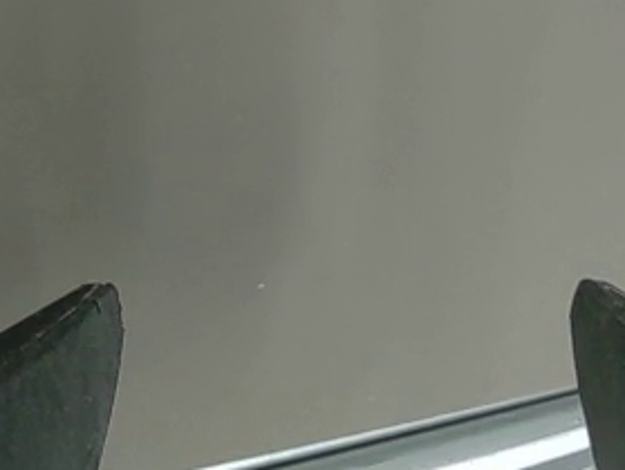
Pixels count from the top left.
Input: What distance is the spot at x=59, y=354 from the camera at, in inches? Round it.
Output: about 5 in
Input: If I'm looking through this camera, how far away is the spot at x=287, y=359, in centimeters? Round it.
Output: about 23 cm
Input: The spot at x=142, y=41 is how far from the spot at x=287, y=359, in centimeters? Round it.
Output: about 9 cm
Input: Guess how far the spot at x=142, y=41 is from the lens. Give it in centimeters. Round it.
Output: about 19 cm
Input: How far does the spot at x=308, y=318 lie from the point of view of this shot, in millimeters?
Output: about 234 mm
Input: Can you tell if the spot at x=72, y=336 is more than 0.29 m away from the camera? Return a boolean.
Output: false
